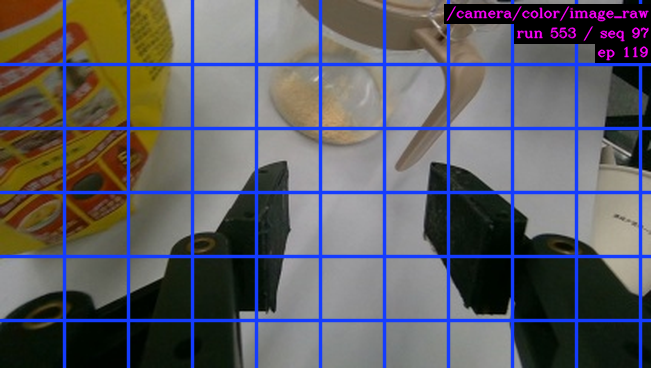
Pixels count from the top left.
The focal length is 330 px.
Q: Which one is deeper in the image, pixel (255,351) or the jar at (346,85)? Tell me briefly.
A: The jar at (346,85), by depth.
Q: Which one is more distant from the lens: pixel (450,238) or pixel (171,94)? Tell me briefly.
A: pixel (171,94)
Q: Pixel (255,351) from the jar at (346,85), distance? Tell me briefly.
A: Just about 15.6 centimetres.
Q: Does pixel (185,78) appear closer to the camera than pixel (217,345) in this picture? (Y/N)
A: N
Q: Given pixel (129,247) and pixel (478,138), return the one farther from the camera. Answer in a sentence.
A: Pixel (478,138) is the farther one.
